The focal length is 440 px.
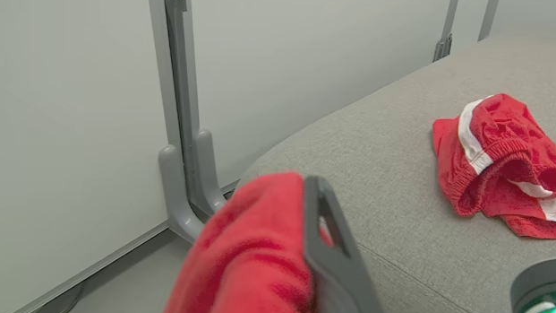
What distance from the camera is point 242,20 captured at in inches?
31.65

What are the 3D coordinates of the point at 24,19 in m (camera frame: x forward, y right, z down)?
(0.550, -0.306, -0.166)

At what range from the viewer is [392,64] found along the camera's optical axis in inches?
51.28

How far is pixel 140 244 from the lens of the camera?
0.845 meters

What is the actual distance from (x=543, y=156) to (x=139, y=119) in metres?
0.587

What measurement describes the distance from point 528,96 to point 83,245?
77.5cm

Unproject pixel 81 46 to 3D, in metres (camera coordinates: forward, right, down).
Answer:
(0.614, -0.264, -0.150)

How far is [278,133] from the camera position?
40.15 inches

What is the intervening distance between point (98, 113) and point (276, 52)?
38.2 centimetres

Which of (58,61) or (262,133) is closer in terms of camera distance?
(58,61)

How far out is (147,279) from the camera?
2.772 ft

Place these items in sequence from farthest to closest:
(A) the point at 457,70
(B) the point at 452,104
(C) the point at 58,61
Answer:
(A) the point at 457,70 > (B) the point at 452,104 > (C) the point at 58,61

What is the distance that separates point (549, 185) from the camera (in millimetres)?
440

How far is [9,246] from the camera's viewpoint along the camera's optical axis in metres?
0.647

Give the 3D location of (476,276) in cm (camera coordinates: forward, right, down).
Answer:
(39.8, 18.9, 11.4)

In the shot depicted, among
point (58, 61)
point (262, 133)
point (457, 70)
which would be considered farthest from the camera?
point (262, 133)

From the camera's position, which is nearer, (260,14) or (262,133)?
(260,14)

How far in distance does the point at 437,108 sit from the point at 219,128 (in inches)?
16.70

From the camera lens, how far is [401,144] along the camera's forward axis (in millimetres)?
571

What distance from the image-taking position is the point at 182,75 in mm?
759

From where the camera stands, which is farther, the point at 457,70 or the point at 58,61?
the point at 457,70

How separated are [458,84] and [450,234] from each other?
1.253 feet

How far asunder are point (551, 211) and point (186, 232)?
0.625m
